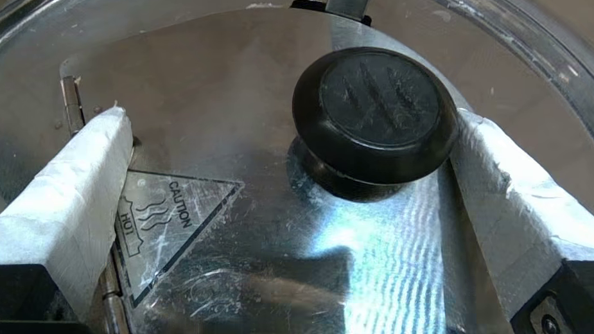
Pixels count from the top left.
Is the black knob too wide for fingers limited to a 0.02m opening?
yes

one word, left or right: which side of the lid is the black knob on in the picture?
right

